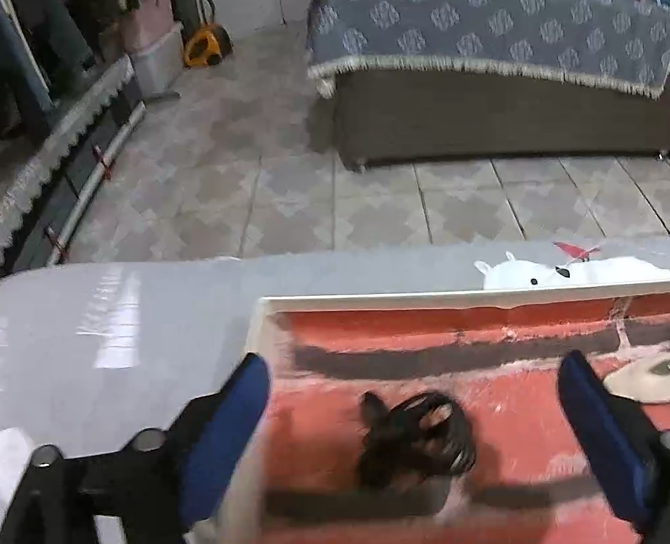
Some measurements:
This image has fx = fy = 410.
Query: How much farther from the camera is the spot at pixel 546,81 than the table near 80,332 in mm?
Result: 893
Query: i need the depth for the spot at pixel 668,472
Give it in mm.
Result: 52
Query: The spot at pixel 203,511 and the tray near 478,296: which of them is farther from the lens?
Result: tray near 478,296
